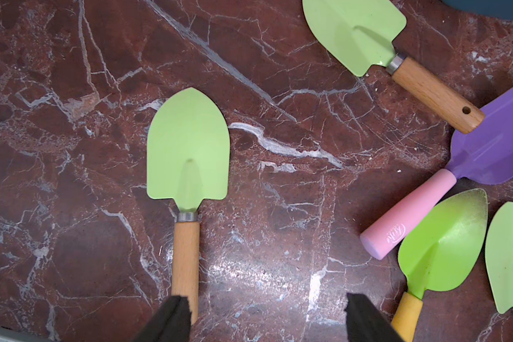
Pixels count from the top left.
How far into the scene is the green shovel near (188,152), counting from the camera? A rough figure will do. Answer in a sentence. The range from the camera to the green shovel near (188,152) is 10 inches.
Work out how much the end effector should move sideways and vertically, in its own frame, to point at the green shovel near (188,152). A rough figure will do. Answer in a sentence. The in-plane displacement from the gripper axis to the green shovel near (188,152) amounts to 3 inches left and 1 inch down.
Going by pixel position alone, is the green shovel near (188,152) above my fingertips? Yes.
